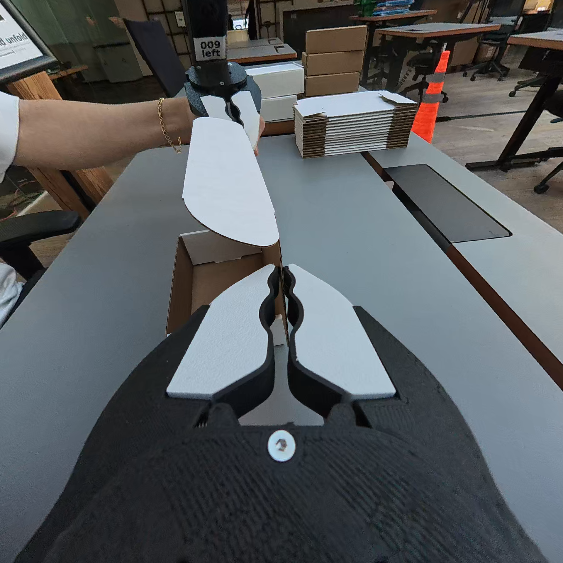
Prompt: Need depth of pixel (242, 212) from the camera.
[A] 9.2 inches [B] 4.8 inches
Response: [B]

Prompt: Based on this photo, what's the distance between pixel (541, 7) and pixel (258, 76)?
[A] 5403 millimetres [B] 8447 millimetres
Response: [A]

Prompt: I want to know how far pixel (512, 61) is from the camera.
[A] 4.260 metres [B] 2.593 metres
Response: [A]

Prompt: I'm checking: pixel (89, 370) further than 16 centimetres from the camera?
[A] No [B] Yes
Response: [B]

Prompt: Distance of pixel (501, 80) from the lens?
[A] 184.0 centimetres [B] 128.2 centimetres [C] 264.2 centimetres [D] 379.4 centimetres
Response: [D]

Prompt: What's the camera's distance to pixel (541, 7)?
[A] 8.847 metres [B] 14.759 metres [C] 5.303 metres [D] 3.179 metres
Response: [D]

